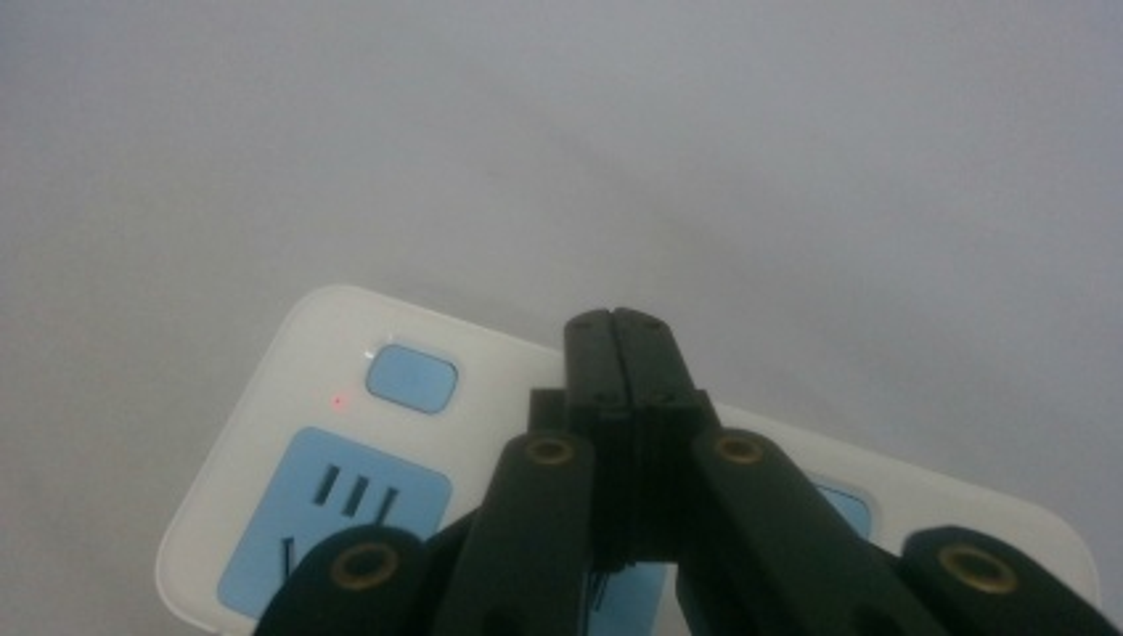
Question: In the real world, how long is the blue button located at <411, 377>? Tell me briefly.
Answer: 1.8 cm.

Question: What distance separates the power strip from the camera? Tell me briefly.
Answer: Looks like 11.7 cm.

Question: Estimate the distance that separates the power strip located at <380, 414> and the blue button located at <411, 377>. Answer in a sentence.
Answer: It's about 1.0 cm.

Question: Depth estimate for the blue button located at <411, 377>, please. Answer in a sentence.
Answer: I'd say 12.0 cm.

